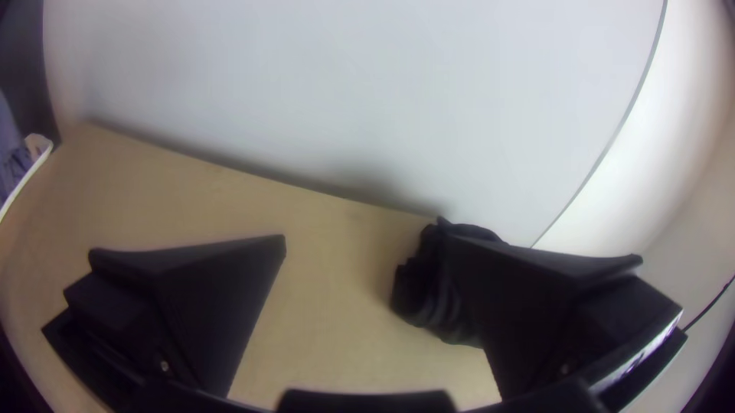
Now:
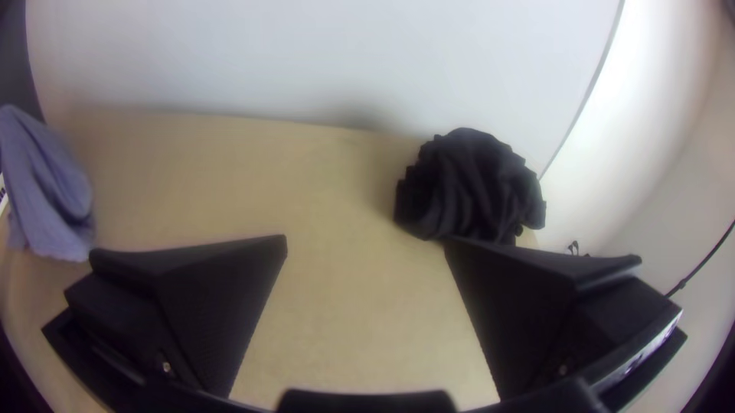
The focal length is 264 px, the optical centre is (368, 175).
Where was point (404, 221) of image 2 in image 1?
[401, 312]
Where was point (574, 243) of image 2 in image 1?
hidden
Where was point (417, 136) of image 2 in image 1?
[420, 203]
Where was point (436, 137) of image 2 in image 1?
[439, 220]
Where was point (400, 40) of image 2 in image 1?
[416, 113]
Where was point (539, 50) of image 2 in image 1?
[551, 130]
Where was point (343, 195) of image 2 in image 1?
[346, 277]
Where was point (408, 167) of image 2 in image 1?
[409, 258]
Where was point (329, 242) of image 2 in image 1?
[331, 323]
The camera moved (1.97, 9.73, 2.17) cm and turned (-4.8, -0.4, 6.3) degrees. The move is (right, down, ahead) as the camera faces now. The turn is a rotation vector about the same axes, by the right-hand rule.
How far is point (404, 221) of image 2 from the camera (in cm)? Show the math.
In image 1: (401, 312)
Lens distortion: too large to triangulate
Depth ≈ 32.8 cm
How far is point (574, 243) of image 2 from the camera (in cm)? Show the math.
In image 1: hidden, so can't triangulate
Depth ≈ 99.7 cm
